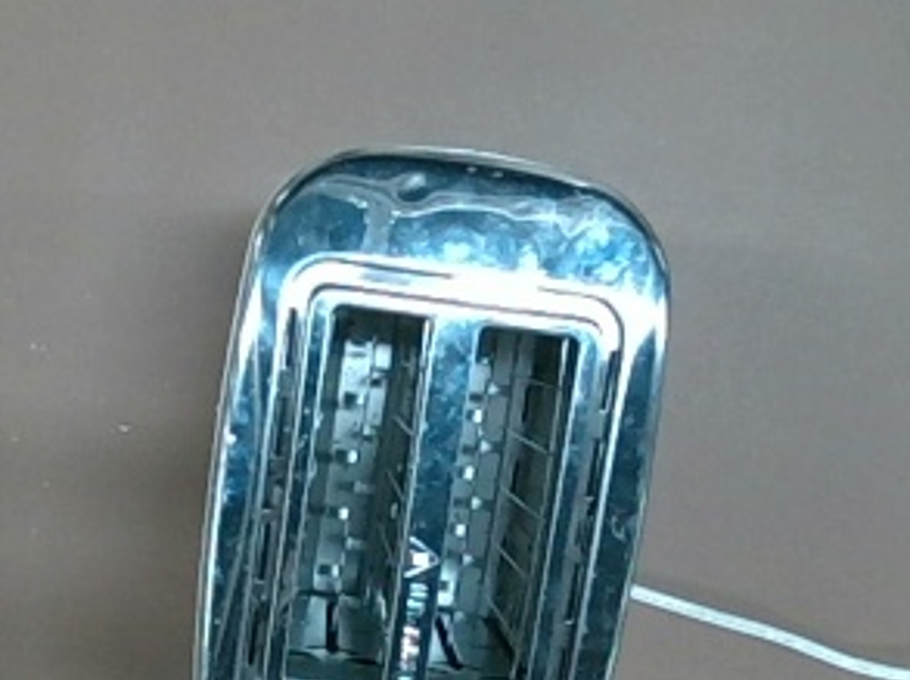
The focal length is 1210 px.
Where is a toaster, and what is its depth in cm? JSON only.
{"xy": [436, 532], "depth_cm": 43.3}
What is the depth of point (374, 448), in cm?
45.7
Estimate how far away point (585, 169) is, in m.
0.59
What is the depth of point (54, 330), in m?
0.60
